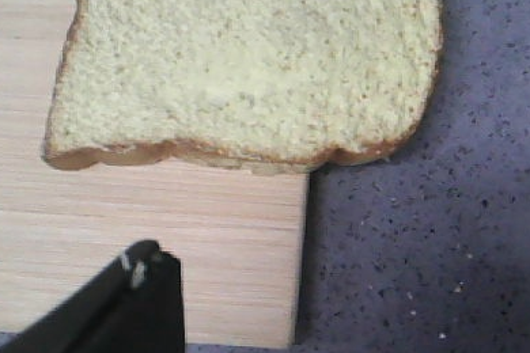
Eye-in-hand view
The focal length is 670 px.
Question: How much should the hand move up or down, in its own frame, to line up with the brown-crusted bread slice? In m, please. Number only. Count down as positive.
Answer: -0.005

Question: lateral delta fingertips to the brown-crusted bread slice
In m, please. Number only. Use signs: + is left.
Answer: 0.038

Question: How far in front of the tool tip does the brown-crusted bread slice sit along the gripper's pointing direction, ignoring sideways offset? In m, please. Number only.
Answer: 0.151

